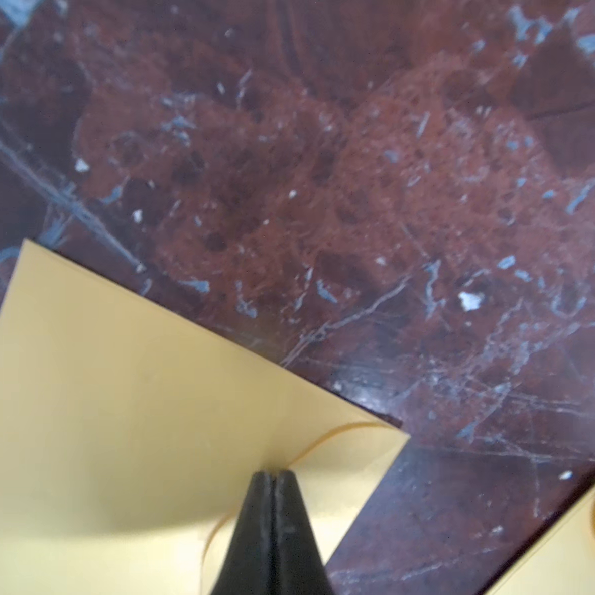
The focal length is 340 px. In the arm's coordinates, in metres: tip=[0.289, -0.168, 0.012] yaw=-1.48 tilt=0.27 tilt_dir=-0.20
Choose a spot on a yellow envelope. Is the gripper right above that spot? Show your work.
Yellow envelope: pixel (126, 419)
Where the gripper would land: (273, 481)
Error right in the picture ≈ -0.038 m
Error up in the picture ≈ 0.022 m
Picture right, in the arm's axes = (cos(yaw), sin(yaw)) = (cos(-1.48), sin(-1.48)) = (0.091, -0.996)
Picture up, in the arm's axes = (-sin(yaw), cos(yaw)) = (0.996, 0.091)
Move = error right * picture right + error up * picture up = -0.038 * (0.091, -0.996) + 0.022 * (0.996, 0.091) = (0.018, 0.040) m
Goal = tip + move = (0.289, -0.168) + (0.018, 0.040) = (0.307, -0.128) m
Length of the move = sqrt(0.018^2 + 0.040^2) = 0.044 m
Lined up (within 0.02 m)? 0.044 >= 0.02, so no
